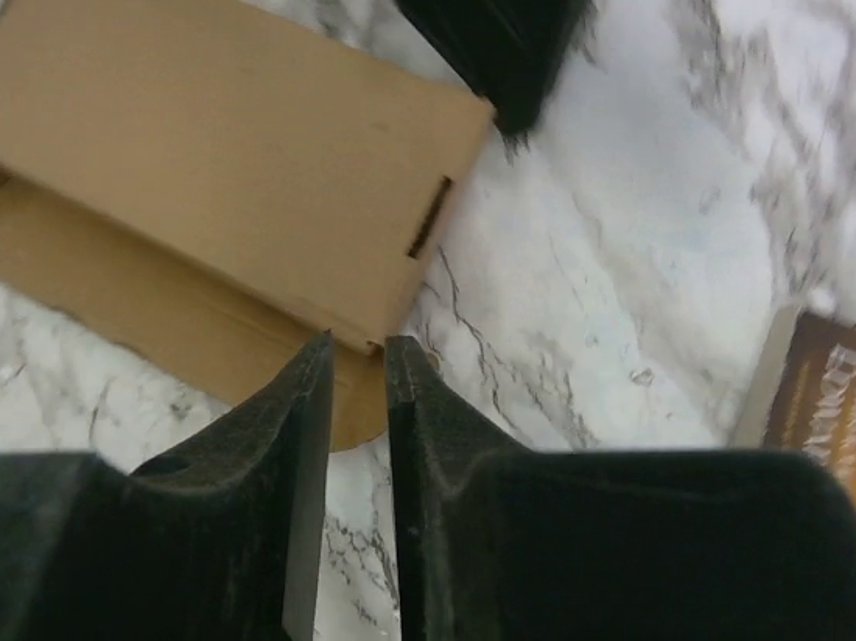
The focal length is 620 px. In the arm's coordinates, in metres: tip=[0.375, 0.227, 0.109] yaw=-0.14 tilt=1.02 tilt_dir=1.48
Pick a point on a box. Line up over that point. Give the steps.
Box: at (203, 178)
Where the gripper would land: (374, 347)
Offset right in the image ≈ -0.058 m
Offset up in the image ≈ 0.058 m
Image right, in the arm's axes = (cos(yaw), sin(yaw)) = (cos(-0.14), sin(-0.14)) = (0.990, -0.140)
Image up, in the arm's axes = (-sin(yaw), cos(yaw)) = (0.140, 0.990)
Move = offset right × image right + offset up × image up = -0.058 × (0.990, -0.140) + 0.058 × (0.140, 0.990) = (-0.049, 0.066) m
Target = tip + move = (0.375, 0.227) + (-0.049, 0.066) = (0.326, 0.293) m
Length of the move = √((-0.049)² + 0.066²) = 0.082 m
Lined up already (within 0.02 m)? 0.082 ≥ 0.02, so no
